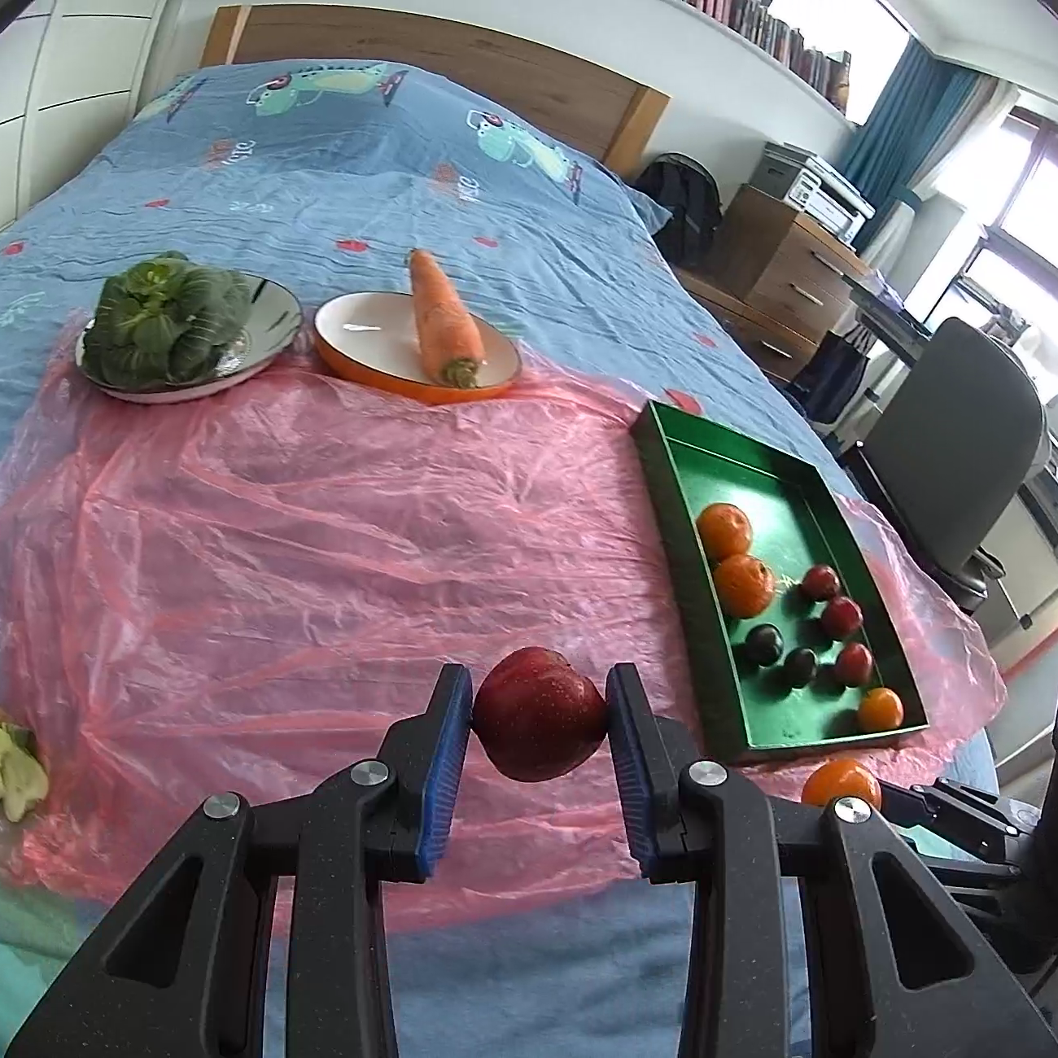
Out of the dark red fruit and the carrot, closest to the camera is the dark red fruit.
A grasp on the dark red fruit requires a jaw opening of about 0.030 m.
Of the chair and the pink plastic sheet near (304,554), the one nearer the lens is the pink plastic sheet.
